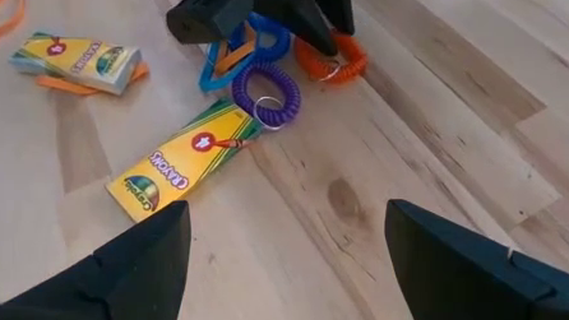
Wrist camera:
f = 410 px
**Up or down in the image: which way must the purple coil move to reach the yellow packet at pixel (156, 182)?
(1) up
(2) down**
2

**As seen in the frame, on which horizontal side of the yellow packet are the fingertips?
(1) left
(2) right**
2

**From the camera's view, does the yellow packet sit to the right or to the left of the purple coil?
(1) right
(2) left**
2

